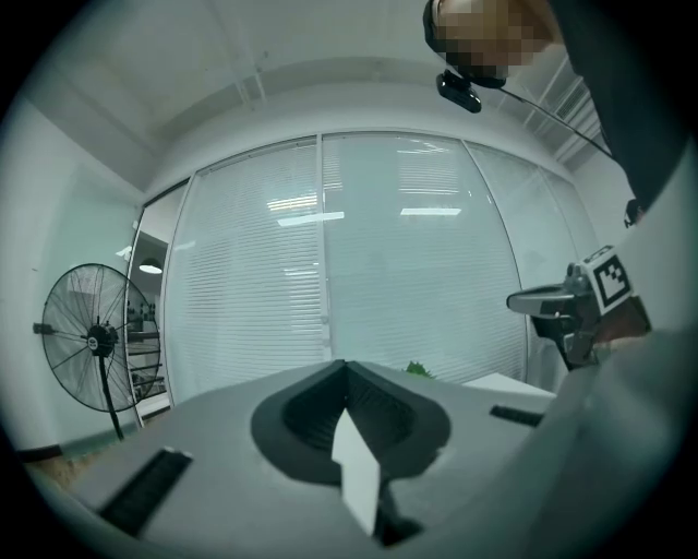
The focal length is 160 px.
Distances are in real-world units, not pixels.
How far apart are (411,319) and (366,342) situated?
21.7 cm

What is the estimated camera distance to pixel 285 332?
0.68 meters

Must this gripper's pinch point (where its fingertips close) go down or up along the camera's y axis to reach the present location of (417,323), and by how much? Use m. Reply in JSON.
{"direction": "down", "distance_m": 0.140}

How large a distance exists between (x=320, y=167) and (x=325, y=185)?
150mm

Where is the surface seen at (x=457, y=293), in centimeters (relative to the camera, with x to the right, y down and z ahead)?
(50.9, 6.5, 70.0)

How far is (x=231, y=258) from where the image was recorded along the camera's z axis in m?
0.76

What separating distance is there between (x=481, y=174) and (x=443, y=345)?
118.0cm

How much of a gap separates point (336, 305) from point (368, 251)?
0.924 ft

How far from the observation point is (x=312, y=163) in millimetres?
884

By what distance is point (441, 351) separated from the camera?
2.120ft

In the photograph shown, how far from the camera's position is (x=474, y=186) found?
83.9 cm

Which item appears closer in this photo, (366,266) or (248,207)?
(366,266)

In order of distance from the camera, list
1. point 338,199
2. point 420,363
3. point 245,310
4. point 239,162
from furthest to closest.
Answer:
point 239,162 → point 338,199 → point 245,310 → point 420,363

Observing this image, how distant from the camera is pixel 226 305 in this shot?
0.71 meters

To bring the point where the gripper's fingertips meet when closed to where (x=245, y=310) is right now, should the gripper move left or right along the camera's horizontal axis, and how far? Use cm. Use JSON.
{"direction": "left", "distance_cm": 50.6}

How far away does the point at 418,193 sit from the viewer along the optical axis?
81.6cm

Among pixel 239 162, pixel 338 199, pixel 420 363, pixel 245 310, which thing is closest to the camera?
pixel 420 363

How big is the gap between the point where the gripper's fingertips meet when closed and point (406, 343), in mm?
635

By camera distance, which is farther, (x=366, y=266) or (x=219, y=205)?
(x=219, y=205)

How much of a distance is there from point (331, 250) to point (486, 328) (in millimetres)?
859

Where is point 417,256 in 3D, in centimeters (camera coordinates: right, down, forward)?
(31.5, -11.0, 74.0)

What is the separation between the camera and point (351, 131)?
915mm

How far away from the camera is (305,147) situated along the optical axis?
92.5 centimetres

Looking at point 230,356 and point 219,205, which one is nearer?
point 230,356

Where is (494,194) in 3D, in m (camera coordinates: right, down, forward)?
(0.973, -0.571, 0.826)

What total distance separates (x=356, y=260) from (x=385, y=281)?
0.530ft

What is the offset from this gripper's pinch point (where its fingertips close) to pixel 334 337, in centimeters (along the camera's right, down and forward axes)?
(-7.6, 19.4, 56.0)
